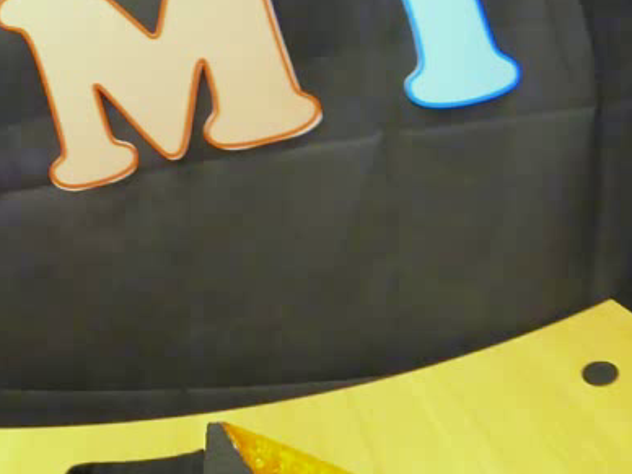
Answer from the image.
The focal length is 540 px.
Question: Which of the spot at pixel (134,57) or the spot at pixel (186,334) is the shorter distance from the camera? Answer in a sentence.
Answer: That would be the spot at pixel (134,57).

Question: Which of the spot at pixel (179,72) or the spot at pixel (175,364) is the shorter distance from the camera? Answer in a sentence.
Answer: That would be the spot at pixel (179,72).

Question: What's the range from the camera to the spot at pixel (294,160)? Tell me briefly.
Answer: Estimated at 65.0 cm.

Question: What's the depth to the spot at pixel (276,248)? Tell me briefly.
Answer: Roughly 67.3 cm.

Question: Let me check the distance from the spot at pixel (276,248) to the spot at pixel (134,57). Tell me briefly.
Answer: About 31.3 cm, straight-line.

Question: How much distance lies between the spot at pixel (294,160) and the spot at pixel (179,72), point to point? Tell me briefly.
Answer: Approximately 18.0 cm.

